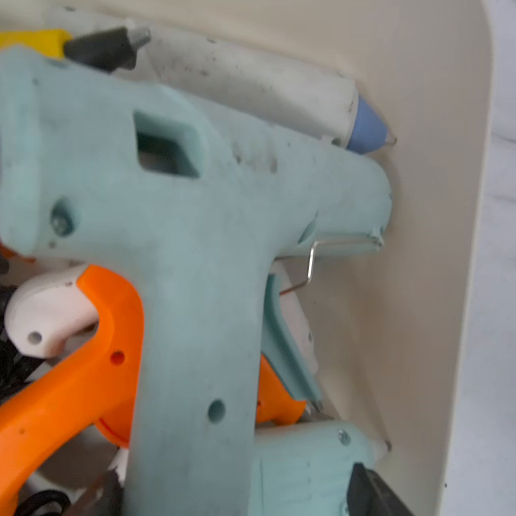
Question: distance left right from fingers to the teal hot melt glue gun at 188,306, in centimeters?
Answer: I'd say 1.4 cm left.

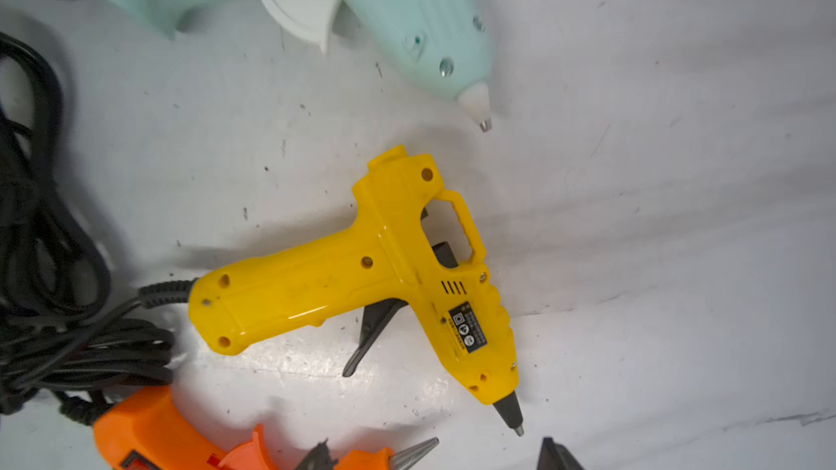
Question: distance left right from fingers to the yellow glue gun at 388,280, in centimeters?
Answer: I'd say 2.1 cm left.

